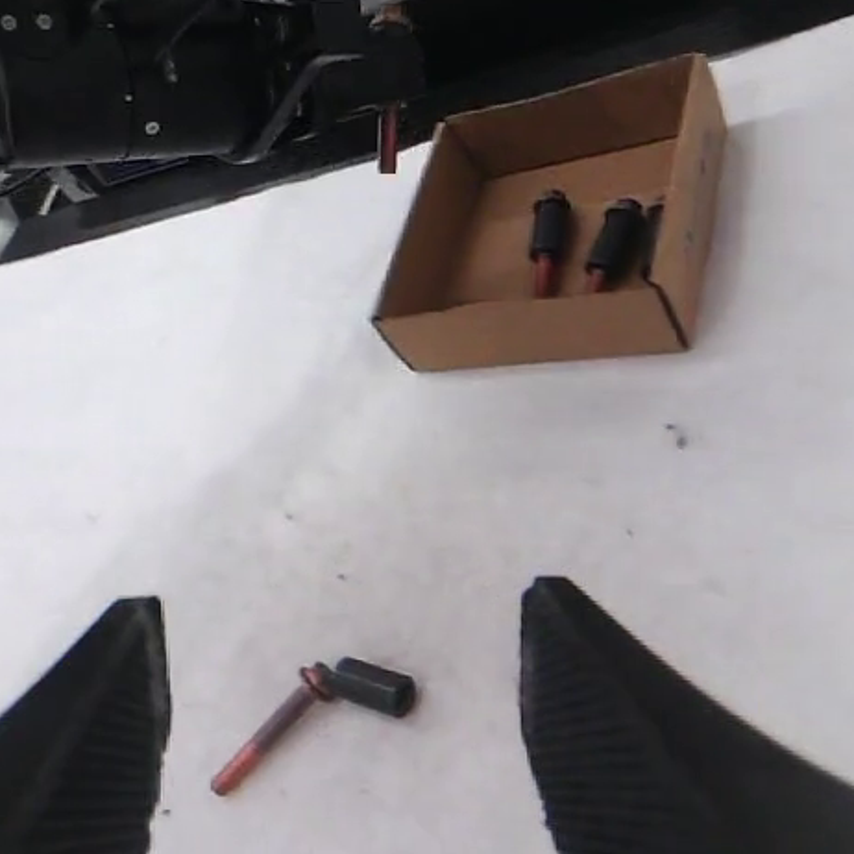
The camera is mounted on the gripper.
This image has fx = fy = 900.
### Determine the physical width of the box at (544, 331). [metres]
Somewhere near 0.158 m.

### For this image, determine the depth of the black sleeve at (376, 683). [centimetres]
Depth: 38.2 cm.

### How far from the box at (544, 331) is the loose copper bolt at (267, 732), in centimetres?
Around 22.3 cm, point to point.

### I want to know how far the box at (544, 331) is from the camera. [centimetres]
That's 42.6 cm.

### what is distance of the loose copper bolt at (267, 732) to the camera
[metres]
It's roughly 0.407 m from the lens.

